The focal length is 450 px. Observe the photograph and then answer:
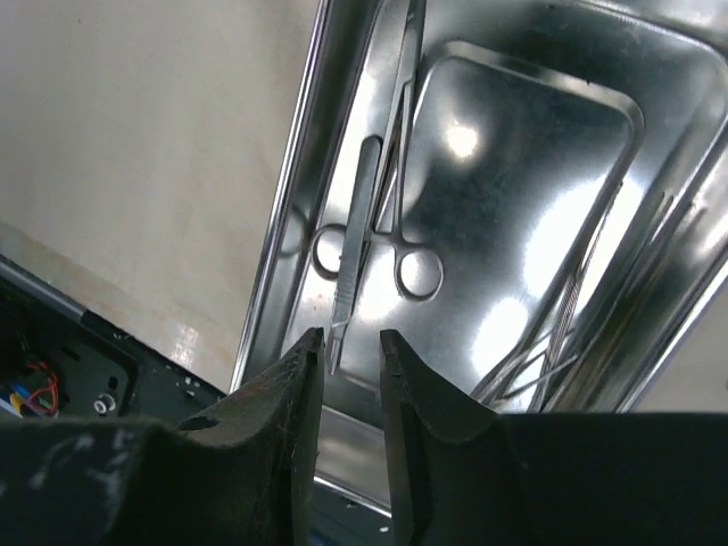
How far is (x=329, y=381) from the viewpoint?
0.252 metres

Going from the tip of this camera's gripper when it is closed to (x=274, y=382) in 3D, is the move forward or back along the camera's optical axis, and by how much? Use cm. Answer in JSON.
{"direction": "back", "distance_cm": 5.3}

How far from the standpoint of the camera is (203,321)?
259 millimetres

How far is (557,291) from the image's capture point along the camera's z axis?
0.663 ft

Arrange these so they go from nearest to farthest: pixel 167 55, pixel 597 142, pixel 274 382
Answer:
pixel 274 382, pixel 597 142, pixel 167 55

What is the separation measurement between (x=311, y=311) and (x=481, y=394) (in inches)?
3.90

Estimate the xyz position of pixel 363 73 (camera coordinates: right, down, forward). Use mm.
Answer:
(0, -88, 191)

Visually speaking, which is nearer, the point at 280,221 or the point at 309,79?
the point at 309,79

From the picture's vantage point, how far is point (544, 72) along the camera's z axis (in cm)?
17.5

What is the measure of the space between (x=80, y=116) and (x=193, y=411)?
0.615ft

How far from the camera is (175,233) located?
243 mm

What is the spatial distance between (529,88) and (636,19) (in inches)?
1.61

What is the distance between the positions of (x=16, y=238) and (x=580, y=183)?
32.2 cm

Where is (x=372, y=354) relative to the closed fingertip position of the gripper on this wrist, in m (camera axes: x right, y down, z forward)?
(0.008, 0.021, 0.089)

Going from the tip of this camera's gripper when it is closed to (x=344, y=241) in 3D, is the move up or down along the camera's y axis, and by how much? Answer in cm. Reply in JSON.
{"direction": "up", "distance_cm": 3.8}

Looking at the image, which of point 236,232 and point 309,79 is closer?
point 309,79

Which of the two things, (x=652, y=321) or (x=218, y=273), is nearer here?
(x=652, y=321)

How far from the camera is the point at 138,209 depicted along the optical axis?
0.798 ft

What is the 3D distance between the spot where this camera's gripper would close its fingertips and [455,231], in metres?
0.083

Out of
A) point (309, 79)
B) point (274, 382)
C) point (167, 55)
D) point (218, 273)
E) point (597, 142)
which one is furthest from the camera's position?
point (218, 273)

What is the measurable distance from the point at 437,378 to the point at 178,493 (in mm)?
68

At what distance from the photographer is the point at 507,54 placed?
0.578ft

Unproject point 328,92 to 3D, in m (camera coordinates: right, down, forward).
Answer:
(-0.015, -0.078, 0.189)

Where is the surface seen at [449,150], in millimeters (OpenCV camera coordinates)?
(37, -55, 194)

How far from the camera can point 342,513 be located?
11.36 inches

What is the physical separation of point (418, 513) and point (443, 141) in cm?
15.9

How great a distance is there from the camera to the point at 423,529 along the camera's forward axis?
0.070 metres
